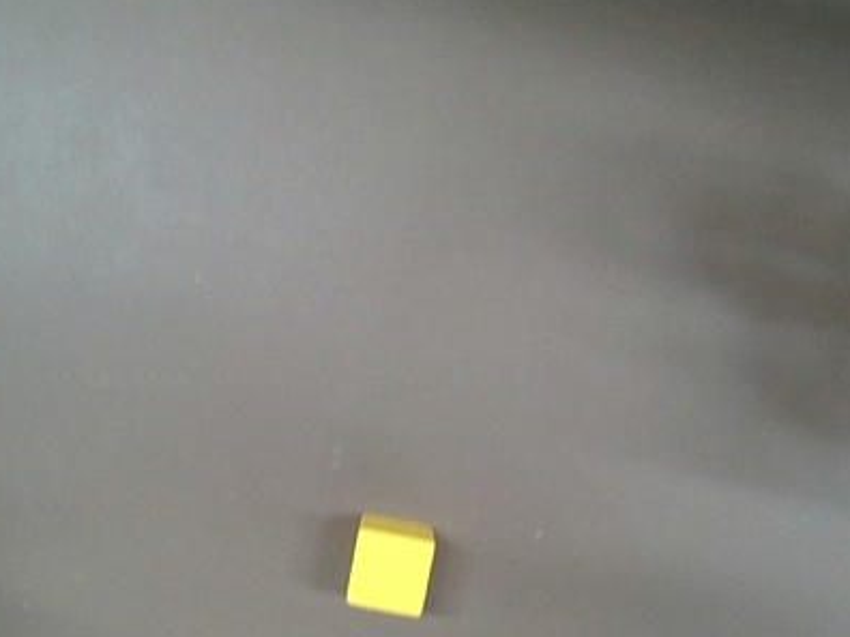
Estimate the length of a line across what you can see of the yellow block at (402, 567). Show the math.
Actual span ≈ 5.0 cm
Edge pixels: (353, 558), (431, 573)
Span in the image = sqrt((431 - 353)^2 + (573 - 558)^2) = 79 px
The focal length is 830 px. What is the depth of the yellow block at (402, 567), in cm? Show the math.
Depth = focal length * actual span / span in the image = 830 * 5.0 / 79 = 52.5 cm
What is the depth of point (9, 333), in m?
0.566
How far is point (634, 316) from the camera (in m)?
0.557
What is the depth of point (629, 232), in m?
0.553
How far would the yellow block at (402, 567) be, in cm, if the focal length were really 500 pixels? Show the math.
Depth = focal length * actual span / span in the image = 500 * 5.0 / 79 = 31.6 cm
